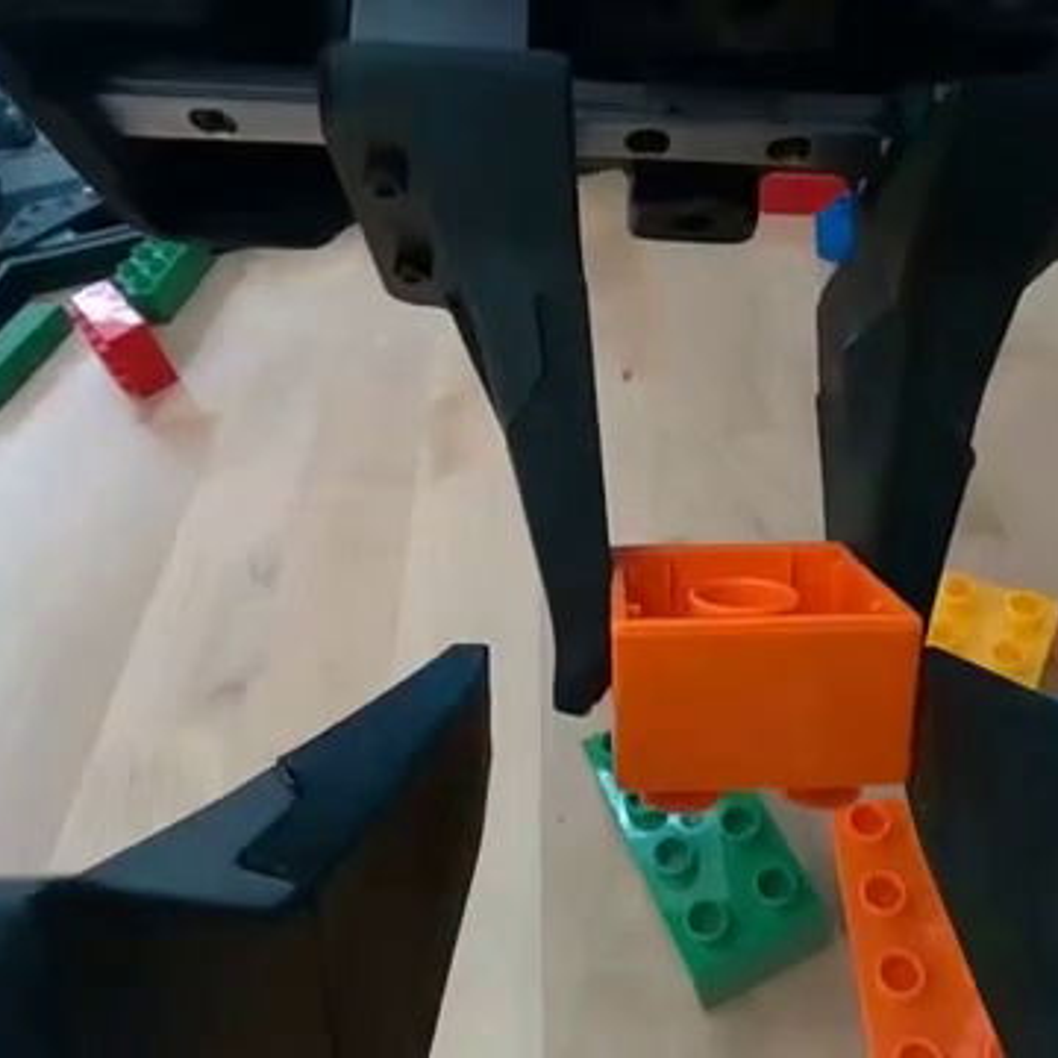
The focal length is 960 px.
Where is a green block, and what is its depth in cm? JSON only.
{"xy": [733, 894], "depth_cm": 20.1}
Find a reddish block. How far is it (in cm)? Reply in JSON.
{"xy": [124, 342], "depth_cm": 42.2}
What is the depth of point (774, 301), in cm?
39.1
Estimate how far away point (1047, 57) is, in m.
0.13
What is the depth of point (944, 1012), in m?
0.18
